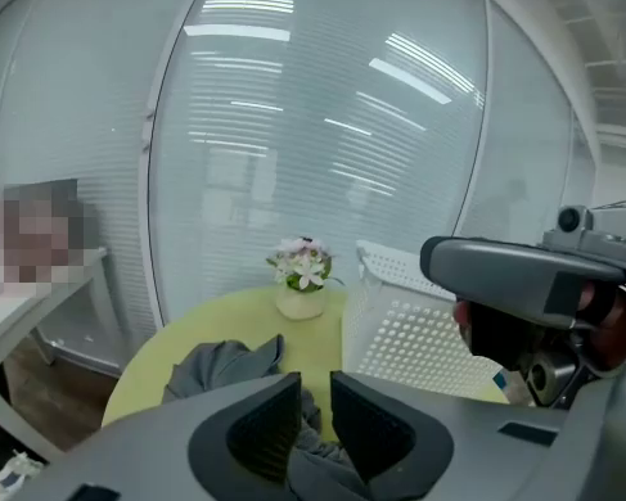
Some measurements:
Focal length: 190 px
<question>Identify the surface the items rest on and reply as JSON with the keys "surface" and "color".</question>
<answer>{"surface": "round table", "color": "yellow-green"}</answer>
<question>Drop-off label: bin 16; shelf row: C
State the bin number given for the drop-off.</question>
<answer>Bin 16</answer>
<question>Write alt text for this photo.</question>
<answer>Wrist-camera view of a gripper over a round table holding a potted flower, a white basket and crumpled grey fabric.</answer>
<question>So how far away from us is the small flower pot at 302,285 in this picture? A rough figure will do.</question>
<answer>0.38 metres.</answer>
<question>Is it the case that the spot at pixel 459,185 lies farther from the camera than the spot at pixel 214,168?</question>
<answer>Yes.</answer>
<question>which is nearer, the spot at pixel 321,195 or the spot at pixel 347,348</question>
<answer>The spot at pixel 347,348.</answer>
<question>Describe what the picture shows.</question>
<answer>A dark gripper reaches toward crumpled grey cloth on a yellow-green table with a small flower pot and a perforated white basket, while another gripper device is held at the right in front of glass panels with blinds.</answer>
